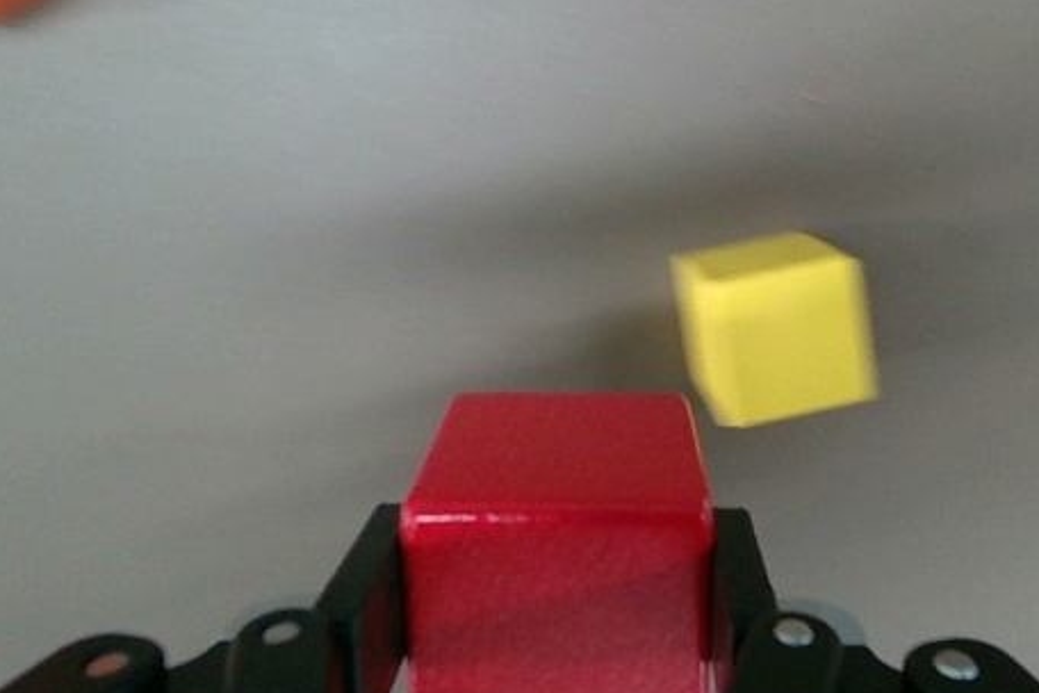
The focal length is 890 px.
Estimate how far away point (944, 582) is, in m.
0.36
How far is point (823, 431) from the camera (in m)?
0.34
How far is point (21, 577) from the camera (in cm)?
31.0
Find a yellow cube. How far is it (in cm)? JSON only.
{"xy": [773, 306], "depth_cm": 27.9}
